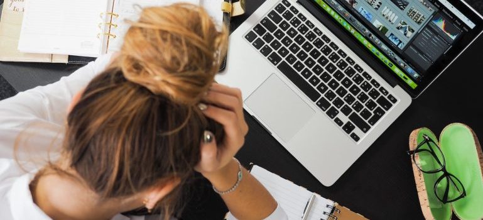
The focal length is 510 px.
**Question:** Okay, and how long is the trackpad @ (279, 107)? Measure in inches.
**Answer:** 4.2 in.

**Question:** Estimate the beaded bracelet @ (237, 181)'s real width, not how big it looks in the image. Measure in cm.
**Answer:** My estimate is 5.5 cm.

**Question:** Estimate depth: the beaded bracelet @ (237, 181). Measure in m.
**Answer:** The depth is 0.790 m.

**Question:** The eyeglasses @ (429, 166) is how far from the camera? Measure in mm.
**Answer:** That's 895 mm.

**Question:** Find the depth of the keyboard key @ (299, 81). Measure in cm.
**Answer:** About 92.3 cm.

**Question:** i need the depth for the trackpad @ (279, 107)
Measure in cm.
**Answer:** The depth is 91.7 cm.

